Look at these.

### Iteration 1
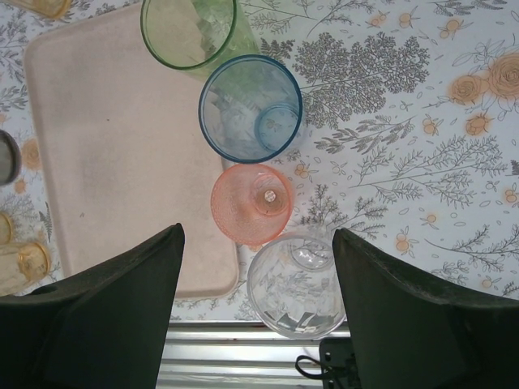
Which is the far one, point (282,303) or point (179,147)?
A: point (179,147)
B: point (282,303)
A

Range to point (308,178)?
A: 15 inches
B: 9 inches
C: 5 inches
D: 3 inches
A

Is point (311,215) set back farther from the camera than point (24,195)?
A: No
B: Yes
A

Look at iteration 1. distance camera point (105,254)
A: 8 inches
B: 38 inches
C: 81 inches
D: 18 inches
D


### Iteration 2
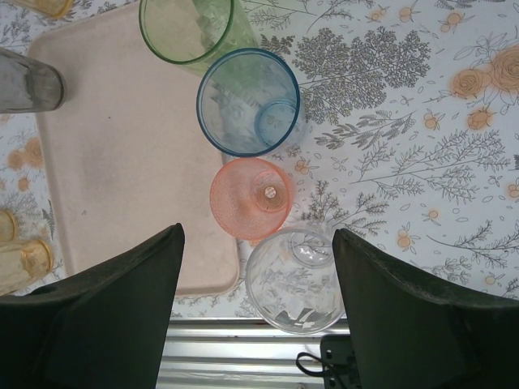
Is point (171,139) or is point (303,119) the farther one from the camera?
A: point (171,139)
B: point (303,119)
A

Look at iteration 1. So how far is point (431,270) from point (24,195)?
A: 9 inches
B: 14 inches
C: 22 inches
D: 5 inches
C

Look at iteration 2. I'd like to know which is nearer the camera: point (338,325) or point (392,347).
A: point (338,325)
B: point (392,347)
B

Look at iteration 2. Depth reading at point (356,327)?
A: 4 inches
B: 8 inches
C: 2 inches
A

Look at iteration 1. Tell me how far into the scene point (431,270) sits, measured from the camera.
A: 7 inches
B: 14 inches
B

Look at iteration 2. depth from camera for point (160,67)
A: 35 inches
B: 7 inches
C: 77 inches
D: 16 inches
D

